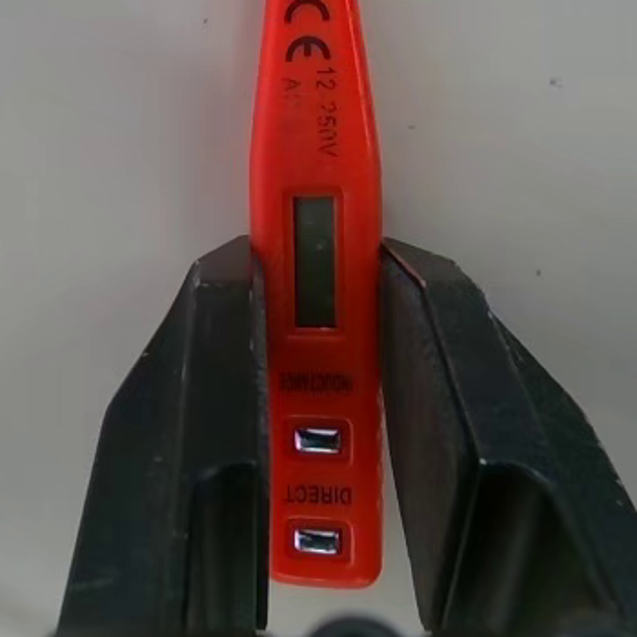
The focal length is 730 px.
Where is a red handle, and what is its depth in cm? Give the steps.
Position in the image: (317, 259)
Endpoints: (251, 188), (379, 188)
Apparent span = 379 - 251 = 128 px
Physical span ≈ 1.6 cm
Distance = focal length × physical span / apparent span = 730 × 1.6 / 128 = 9.1 cm
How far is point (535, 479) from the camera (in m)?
0.061
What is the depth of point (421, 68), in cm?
9.5
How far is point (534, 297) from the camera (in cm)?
10.0
